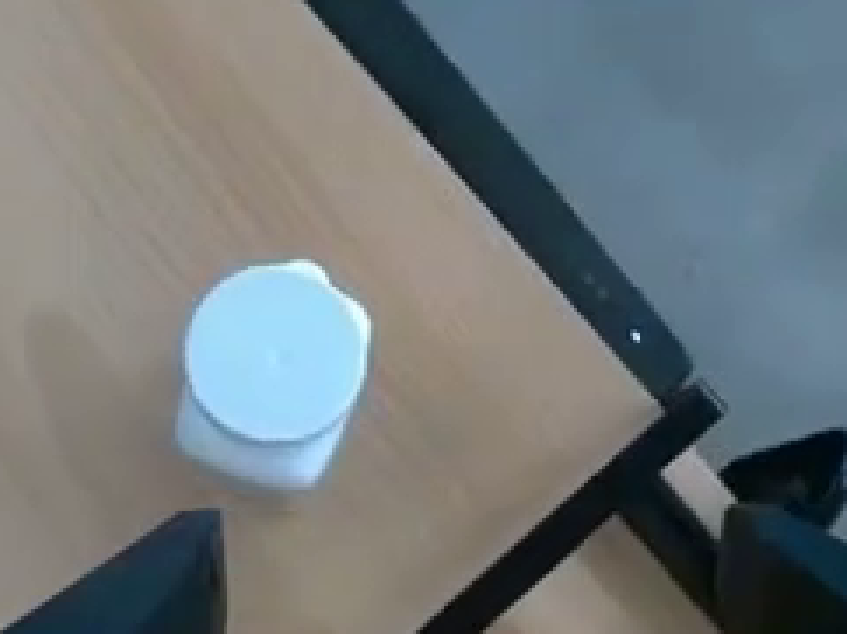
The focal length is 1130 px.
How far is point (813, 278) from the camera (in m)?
1.438
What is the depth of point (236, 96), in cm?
33.9
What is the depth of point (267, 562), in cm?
31.3
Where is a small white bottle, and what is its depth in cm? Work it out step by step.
Location: (278, 327)
Edges: (188, 336), (353, 402)
Size in pixels = √((353 - 188)² + (402 - 336)²) = 178 px
Real size ≈ 3.8 cm
Distance = focal length · real size / size in pixels = 1130 · 3.8 / 178 = 24.1 cm
